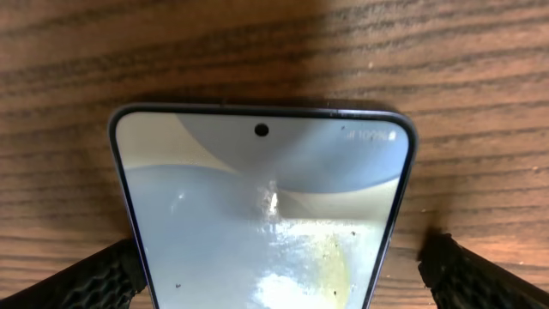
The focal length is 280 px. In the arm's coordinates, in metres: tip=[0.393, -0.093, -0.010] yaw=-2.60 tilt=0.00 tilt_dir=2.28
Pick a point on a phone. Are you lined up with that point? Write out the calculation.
Phone: pixel (263, 187)
Spot straight below the gripper: (272, 254)
Gap right in the picture ~ -0.004 m
Gap up in the picture ~ 0.029 m
Picture right, in the arm's axes = (cos(yaw), sin(yaw)) = (cos(-2.60), sin(-2.60)) = (-0.857, -0.516)
Picture up, in the arm's axes = (-sin(yaw), cos(yaw)) = (0.516, -0.857)
Move = gap right * picture right + gap up * picture up = -0.004 * (-0.857, -0.516) + 0.029 * (0.516, -0.857) = (0.018, -0.023) m
New position = tip + move = (0.393, -0.093) + (0.018, -0.023) = (0.411, -0.116) m
Distance to move = sqrt(0.018**2 + (-0.023)**2) = 0.029 m
Lined up (within 0.02 m)? 0.029 >= 0.02, so no
